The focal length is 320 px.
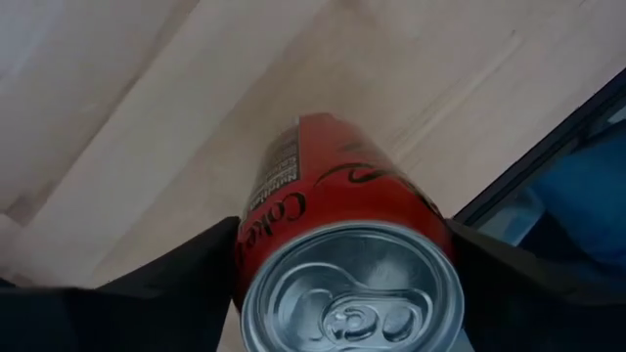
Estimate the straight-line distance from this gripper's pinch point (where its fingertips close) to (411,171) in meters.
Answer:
0.113

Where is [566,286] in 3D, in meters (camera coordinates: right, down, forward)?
(0.050, 0.021, 0.063)

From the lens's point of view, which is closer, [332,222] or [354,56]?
[332,222]

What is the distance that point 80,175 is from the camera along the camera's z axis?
190mm

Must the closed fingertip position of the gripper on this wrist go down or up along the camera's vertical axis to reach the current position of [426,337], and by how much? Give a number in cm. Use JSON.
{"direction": "down", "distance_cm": 2.2}

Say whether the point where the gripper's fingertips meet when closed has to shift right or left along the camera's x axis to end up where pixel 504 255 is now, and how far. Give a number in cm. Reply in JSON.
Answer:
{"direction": "right", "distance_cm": 3.6}

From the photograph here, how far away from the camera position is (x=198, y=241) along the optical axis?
7.9 cm

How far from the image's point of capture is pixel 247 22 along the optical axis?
6.65 inches

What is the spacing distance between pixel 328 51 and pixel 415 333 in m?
0.149

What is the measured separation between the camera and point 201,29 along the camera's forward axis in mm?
168

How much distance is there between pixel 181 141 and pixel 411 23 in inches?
5.84

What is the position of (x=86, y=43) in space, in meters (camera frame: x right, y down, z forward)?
(-0.122, -0.072, 0.166)

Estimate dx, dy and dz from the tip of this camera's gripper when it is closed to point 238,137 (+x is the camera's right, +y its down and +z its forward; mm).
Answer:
(-56, -44, 81)

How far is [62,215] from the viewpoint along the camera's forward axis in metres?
0.198

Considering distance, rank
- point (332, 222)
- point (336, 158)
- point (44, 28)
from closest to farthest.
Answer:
point (332, 222), point (336, 158), point (44, 28)

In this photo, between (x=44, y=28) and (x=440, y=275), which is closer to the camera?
(x=440, y=275)

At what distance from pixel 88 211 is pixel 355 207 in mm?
198

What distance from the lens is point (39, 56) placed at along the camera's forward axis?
167 mm

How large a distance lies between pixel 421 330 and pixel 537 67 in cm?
18.5

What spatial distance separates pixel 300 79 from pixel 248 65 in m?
0.030

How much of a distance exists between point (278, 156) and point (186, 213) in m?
0.118

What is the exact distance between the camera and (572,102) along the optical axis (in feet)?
0.650

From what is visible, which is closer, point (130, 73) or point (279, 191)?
point (279, 191)

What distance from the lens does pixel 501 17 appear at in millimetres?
178

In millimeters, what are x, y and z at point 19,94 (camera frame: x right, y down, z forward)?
(-163, -47, 172)

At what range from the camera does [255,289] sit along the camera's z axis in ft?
0.242

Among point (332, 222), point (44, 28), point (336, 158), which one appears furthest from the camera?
point (44, 28)
